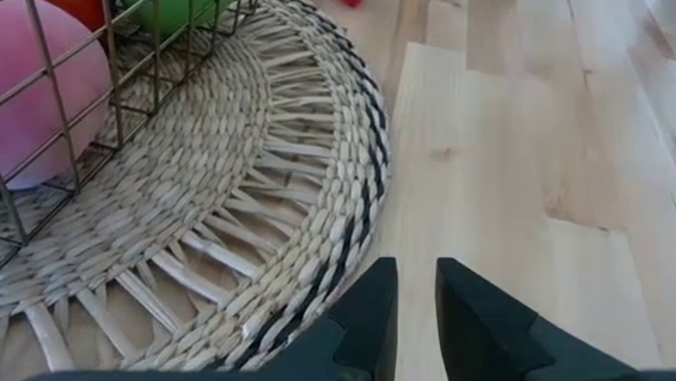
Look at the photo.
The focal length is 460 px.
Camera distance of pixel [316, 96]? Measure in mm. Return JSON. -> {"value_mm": 258}
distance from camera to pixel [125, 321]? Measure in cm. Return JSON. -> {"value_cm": 17.1}
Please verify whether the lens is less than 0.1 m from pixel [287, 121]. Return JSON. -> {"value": false}
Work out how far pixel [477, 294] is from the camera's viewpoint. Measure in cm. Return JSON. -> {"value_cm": 8.1}
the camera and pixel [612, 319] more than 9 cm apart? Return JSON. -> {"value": true}
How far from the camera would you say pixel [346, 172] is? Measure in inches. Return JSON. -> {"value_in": 8.8}
